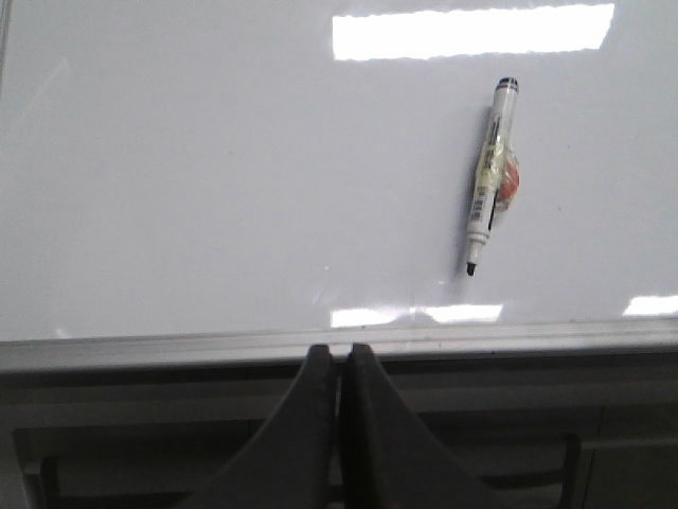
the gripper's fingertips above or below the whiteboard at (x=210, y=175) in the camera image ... below
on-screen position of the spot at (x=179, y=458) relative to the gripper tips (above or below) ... below
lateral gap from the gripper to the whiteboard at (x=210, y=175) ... left 83 mm
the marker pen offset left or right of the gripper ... right 105 mm
